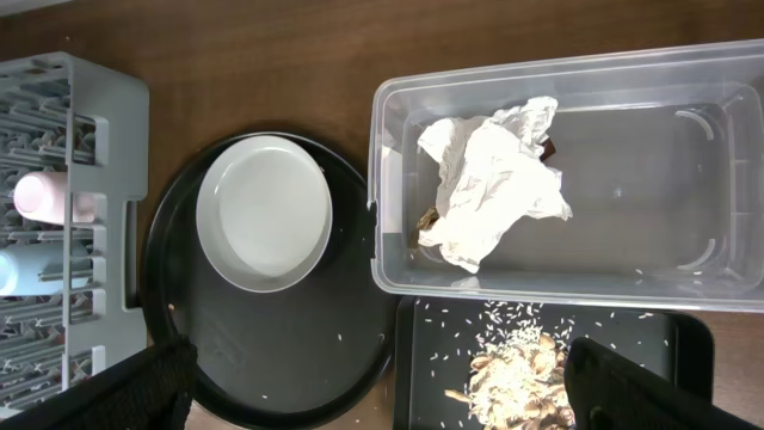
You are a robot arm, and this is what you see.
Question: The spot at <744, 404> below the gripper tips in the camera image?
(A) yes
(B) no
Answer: A

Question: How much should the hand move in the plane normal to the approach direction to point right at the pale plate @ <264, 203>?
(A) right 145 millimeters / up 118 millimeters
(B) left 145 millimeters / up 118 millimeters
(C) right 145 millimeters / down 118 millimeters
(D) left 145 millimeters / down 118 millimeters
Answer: D

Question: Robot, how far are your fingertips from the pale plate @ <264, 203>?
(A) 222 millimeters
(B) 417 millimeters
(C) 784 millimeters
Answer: B

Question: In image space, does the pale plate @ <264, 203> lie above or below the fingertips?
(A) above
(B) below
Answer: A

